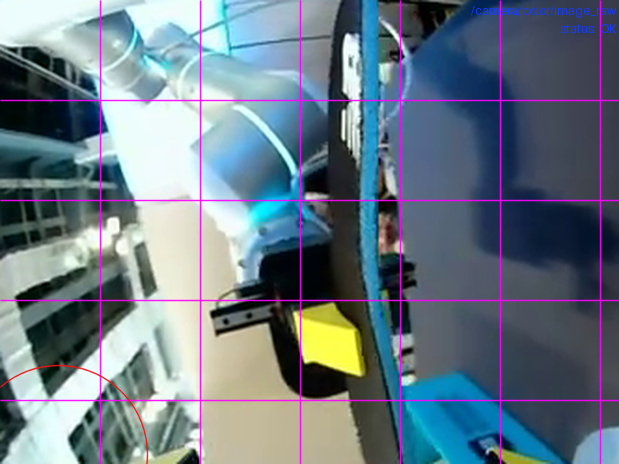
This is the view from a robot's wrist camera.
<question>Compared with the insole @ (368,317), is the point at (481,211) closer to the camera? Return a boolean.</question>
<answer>False</answer>
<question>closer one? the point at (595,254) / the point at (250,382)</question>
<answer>point at (595,254)</answer>
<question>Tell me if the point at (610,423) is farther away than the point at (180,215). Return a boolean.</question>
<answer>False</answer>
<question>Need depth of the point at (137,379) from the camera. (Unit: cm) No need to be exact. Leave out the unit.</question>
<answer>627</answer>
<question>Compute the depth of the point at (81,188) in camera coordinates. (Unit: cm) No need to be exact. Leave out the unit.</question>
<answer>598</answer>
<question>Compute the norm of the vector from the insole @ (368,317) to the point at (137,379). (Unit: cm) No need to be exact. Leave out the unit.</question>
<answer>735</answer>
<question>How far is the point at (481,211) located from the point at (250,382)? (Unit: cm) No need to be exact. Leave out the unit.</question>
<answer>238</answer>
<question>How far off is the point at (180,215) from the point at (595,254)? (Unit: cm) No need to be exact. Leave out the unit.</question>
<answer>217</answer>
